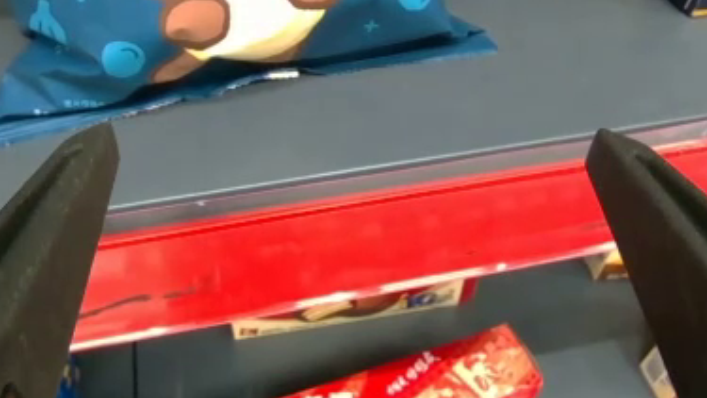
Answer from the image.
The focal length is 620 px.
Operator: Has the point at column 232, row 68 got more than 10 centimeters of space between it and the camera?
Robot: Yes.
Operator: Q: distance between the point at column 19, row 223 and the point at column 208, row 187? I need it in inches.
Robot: 5.3 inches.
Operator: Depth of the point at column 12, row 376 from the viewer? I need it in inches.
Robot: 3.0 inches.
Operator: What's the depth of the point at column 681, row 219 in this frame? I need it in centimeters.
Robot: 9.9 centimeters.
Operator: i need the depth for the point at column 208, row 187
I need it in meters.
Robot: 0.223 meters.
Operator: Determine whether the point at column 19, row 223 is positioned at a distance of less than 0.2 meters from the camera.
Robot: Yes.
